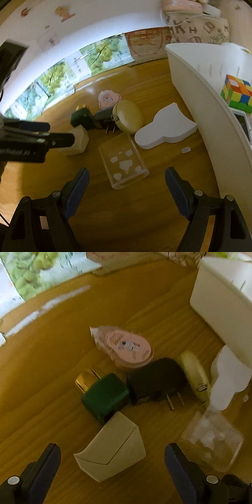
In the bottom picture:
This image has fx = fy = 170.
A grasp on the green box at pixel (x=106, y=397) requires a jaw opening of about 3.8 centimetres.
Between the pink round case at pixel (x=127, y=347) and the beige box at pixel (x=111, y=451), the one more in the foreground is the beige box.
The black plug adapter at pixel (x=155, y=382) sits 15.0 centimetres from the camera.
